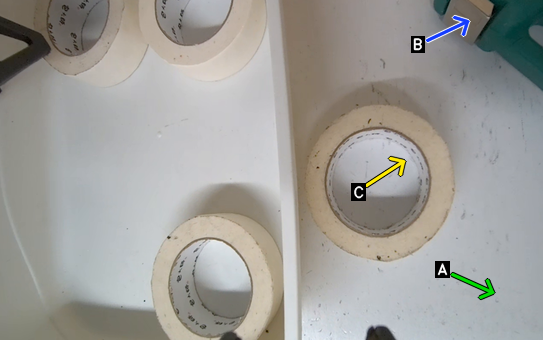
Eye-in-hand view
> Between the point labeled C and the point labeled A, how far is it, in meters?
0.124 m
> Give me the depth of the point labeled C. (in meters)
0.247 m
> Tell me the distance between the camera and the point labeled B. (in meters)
0.214 m
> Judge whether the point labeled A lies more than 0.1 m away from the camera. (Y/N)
Y
